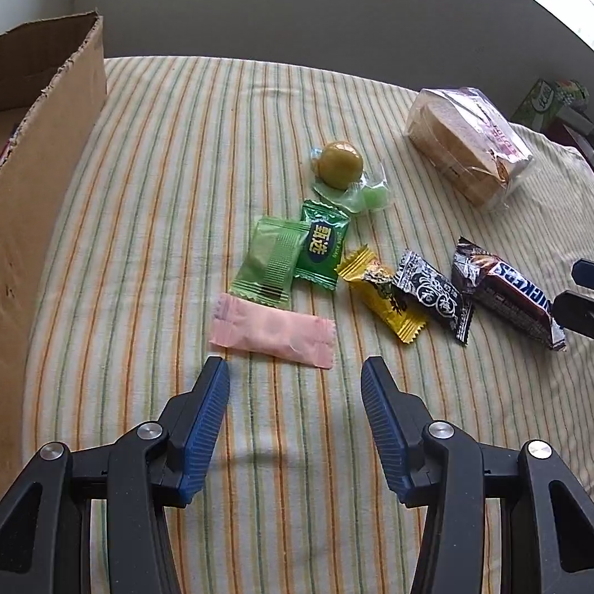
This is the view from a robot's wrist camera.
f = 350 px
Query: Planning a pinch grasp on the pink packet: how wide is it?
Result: 1.9 cm
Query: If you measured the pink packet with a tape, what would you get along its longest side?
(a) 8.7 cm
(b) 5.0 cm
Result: b
